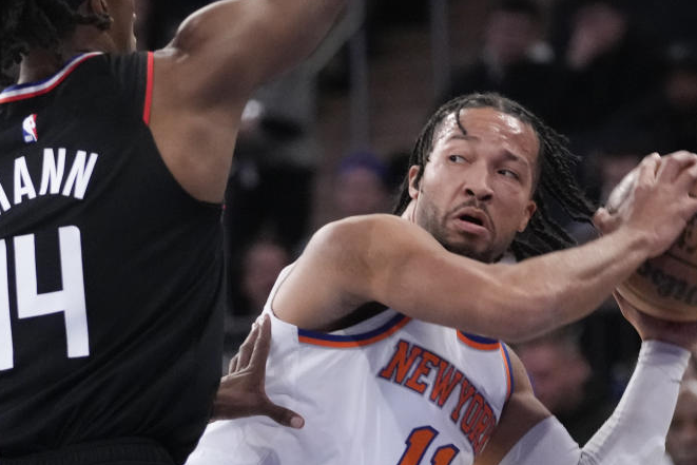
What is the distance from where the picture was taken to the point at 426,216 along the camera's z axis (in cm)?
784

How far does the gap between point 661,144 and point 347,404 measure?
37.7 feet

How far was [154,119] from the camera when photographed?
648cm

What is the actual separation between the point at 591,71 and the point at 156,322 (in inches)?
558

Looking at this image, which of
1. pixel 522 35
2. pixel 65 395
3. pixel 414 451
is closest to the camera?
pixel 65 395

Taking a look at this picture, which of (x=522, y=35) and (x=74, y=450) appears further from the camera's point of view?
(x=522, y=35)

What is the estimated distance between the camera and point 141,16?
2266 cm

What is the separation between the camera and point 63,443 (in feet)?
20.8

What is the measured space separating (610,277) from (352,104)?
715 inches

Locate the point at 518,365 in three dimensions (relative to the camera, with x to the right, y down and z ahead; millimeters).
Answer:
(437, 342, 8365)

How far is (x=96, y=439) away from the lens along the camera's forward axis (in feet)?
20.8

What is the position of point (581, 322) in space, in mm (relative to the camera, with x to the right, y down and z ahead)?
(1236, 475, 17217)

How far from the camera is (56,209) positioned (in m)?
6.43

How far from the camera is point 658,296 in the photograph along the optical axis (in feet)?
25.3

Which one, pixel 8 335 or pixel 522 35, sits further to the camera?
pixel 522 35

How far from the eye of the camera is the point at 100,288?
6371mm

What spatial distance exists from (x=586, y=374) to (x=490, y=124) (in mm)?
7864

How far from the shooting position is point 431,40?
25.5m

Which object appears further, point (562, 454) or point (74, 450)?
point (562, 454)

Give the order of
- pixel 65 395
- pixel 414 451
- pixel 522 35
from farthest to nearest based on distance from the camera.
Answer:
pixel 522 35
pixel 414 451
pixel 65 395

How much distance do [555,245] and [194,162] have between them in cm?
251

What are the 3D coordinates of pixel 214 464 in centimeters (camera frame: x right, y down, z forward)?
(-32, 55, 769)

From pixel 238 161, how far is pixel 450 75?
9.24 ft
